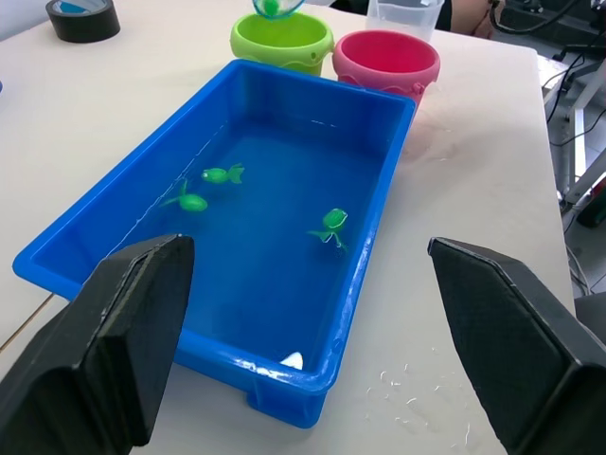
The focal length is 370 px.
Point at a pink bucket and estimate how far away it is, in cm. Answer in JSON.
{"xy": [392, 62], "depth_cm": 44.2}
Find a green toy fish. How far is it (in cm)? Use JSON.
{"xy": [190, 203], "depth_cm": 31.0}
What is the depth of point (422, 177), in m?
0.391
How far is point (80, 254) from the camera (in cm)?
24.2
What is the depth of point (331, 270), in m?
0.281
